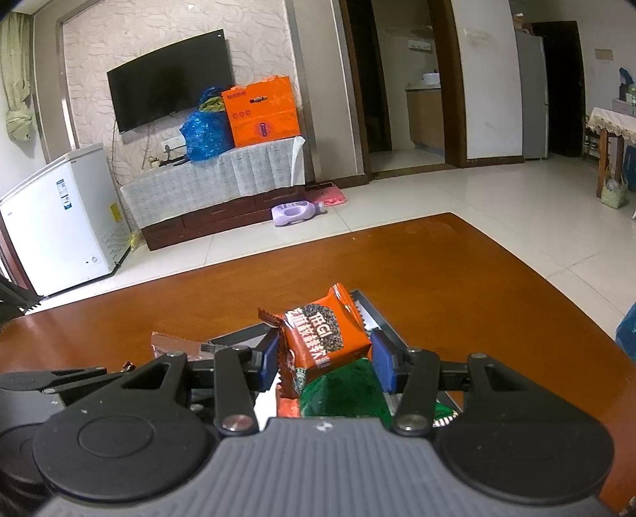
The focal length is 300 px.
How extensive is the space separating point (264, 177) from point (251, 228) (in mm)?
331

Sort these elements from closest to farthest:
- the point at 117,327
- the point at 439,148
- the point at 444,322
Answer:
1. the point at 444,322
2. the point at 117,327
3. the point at 439,148

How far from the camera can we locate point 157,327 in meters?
0.378

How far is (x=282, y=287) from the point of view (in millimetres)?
419

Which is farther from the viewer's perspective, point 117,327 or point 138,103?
point 138,103

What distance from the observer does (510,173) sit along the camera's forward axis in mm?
2214

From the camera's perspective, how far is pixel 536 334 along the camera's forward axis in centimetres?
26.7

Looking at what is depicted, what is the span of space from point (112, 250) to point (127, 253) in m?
0.223

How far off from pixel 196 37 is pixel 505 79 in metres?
2.696

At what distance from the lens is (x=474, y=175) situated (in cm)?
221.2

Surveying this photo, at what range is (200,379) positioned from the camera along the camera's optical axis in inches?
3.40

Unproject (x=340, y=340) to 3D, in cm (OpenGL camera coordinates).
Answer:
(0.8, -3.3, -13.2)

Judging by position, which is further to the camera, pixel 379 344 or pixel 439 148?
pixel 439 148

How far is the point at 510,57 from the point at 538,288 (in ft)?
9.911

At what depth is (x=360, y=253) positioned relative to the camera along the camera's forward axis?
18.30 inches

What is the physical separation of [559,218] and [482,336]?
1.765 metres

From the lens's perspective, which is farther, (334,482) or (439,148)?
(439,148)

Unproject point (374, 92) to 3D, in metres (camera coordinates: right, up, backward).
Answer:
(0.611, 2.079, -3.045)

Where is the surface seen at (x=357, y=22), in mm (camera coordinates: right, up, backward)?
(408, 2845, -2542)

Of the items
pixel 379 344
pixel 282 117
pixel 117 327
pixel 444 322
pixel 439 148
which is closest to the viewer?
pixel 379 344

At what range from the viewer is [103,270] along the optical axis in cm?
159.0

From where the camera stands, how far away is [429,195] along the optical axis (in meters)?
1.897

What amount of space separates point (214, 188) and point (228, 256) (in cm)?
47.8
